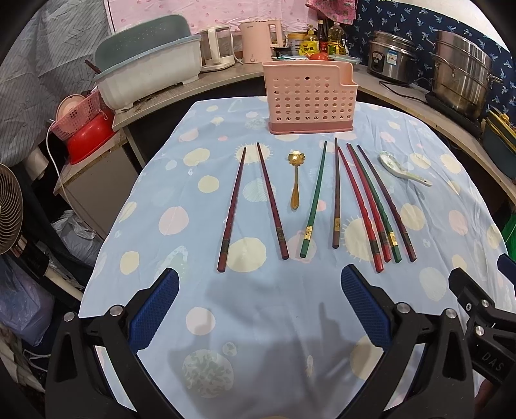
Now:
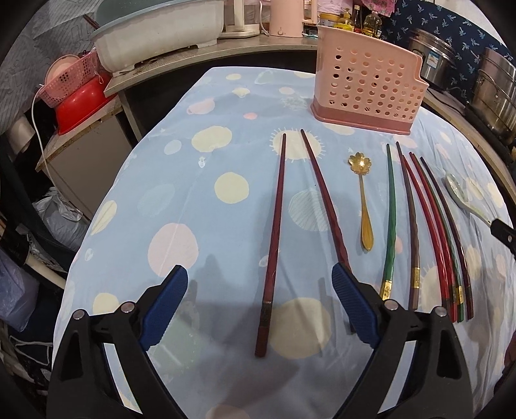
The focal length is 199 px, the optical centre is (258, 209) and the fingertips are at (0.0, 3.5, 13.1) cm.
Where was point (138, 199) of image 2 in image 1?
[150, 197]
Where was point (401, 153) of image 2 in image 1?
[337, 145]
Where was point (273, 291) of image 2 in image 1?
[230, 234]
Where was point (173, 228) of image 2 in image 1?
[174, 209]
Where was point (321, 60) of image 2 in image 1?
[266, 89]
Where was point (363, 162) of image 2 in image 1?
[296, 157]
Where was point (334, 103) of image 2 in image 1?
[281, 119]
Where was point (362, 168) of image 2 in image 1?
[295, 160]
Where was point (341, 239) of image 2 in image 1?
[274, 204]
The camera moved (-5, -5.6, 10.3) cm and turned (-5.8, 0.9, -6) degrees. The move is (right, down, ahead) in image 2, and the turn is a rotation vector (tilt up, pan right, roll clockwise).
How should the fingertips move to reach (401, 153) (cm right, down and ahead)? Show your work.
Same point in image 1: (337, 145)
Lens distortion: too large to triangulate
Estimated depth ≈ 22.1 cm
Right of the camera ≈ 20.5 cm
Down from the camera ≈ -7.9 cm
From the fingertips = (right, down, depth) − fingertips = (20.5, -7.9, 22.1) − (0.0, 3.5, 13.1) = (20.5, -11.4, 9.0) cm
Between the fingers? no
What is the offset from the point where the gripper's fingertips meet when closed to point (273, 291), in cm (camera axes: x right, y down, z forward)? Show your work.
Same point in image 1: (230, 234)
Lens distortion: small
Without the rotation = (230, 234) rotated by (5.8, -0.9, 6) degrees = (226, 211)
Shift in y = 211 − 291 = -80 px
Pixels from centre = 211 − 209 = 2 px
Depth = (focal length × move down − pixels from centre × move ahead) / shift = (199 × (-5.6) − 2 × 10.3) / (-80) = (-1114.4 − 20.6) / (-80) = -1135 / (-80) = 14.2 cm
Right of the camera ≈ 1.2 cm
Down from the camera ≈ 6.2 cm
From the fingertips = (right, down, depth) − fingertips = (1.2, 6.2, 14.2) − (0.0, 3.5, 13.1) = (1.2, 2.7, 1.1) cm
Between the fingers? no
